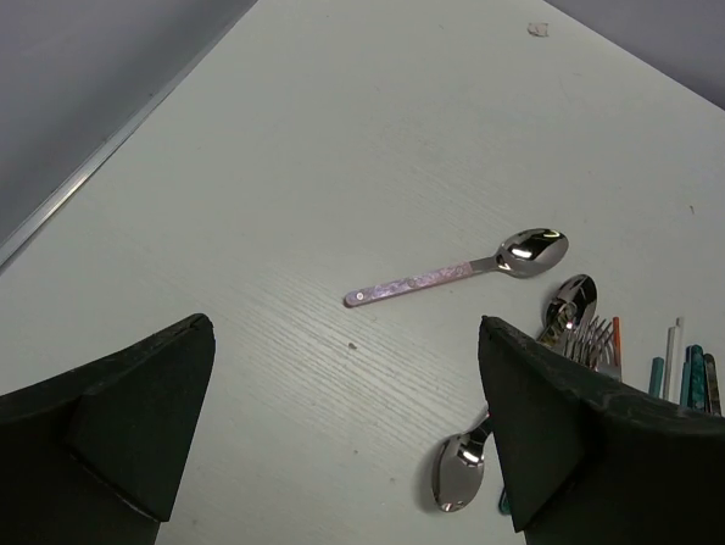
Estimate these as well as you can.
Q1. Would you say the spot at pixel <572, 76> sits under 980 mm away from the camera? Write 1 for yes and 0 for no.
A1. 1

Q2. From the camera, how far is the spot at pixel <48, 192>, in millimeters?
A2. around 383 mm

Q3. Depth to the spot at pixel <141, 285>, please. (Unit: millimeters)
A3. around 364 mm

Q4. Please report the distance between the lens and the spot at pixel <205, 38>. (Unit: millimeters)
A4. around 457 mm

Q5. The spot at pixel <431, 363> — depth, in millimeters?
A5. around 392 mm

